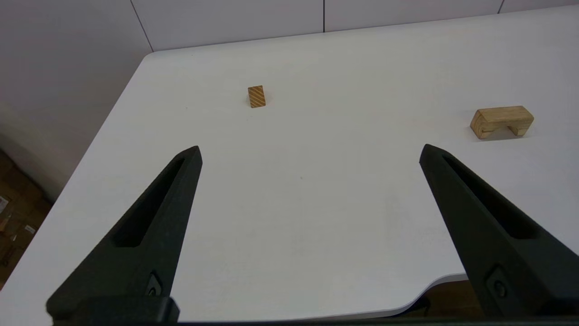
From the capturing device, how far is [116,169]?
407 millimetres

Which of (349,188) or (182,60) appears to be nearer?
(349,188)

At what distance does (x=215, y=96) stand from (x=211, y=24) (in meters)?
0.219

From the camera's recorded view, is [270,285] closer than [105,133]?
Yes

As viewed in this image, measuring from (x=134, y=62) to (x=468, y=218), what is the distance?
2.561ft

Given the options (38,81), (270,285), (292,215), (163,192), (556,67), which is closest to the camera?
(163,192)

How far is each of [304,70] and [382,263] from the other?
393 mm

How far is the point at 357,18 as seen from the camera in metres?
0.642

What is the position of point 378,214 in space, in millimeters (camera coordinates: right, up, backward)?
(95, -54, -326)

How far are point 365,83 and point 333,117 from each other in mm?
108

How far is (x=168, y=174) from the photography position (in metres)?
0.098

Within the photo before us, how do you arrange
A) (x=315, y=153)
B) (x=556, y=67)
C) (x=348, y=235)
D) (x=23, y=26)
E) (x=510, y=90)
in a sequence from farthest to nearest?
1. (x=23, y=26)
2. (x=556, y=67)
3. (x=510, y=90)
4. (x=315, y=153)
5. (x=348, y=235)

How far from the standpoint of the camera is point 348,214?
32.9 cm

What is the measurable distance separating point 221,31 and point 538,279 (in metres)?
0.696

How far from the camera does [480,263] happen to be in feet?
0.279

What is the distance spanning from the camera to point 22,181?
1.009 metres

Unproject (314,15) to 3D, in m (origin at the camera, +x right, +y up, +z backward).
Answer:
(0.044, 0.328, -0.629)

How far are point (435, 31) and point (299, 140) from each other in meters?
0.445

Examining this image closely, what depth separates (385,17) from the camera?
2.119 feet

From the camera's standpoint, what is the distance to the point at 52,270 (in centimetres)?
30.8

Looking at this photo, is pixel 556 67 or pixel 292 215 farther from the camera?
pixel 556 67

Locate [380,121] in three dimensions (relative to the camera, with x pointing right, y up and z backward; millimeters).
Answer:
(129, 68, -436)

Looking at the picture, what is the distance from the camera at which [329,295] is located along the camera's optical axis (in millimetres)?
271
